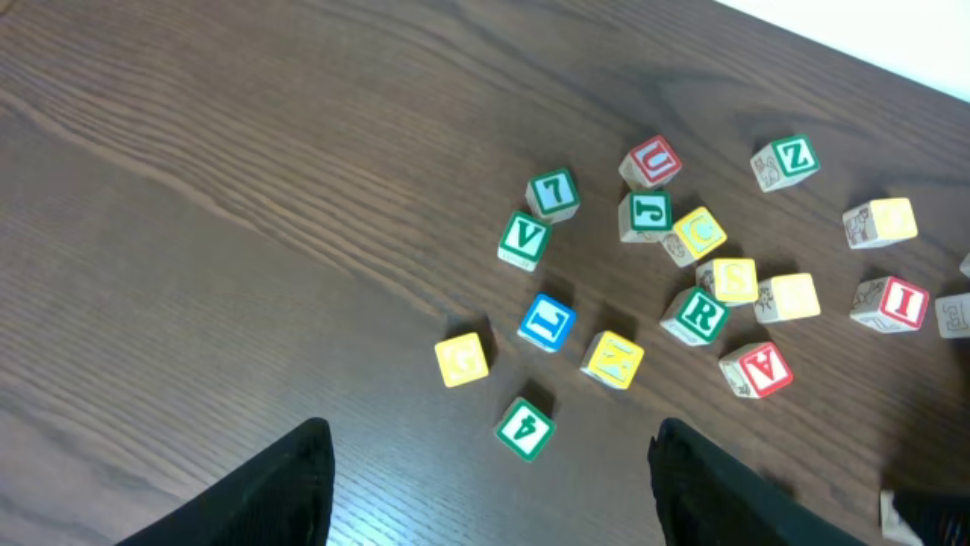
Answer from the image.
[request] If the image were flipped left-to-right, on which side of the yellow cube seen at (463, 364) would the red-faced cube seen at (890, 304) be, right or left?
a. right b. left
[reply] b
[request] If the red-faced cube seen at (890, 304) is nudged a bit to the right in the camera view, does the horizontal gap between it and the yellow cube seen at (463, 364) shrink?
a. yes b. no
[reply] b
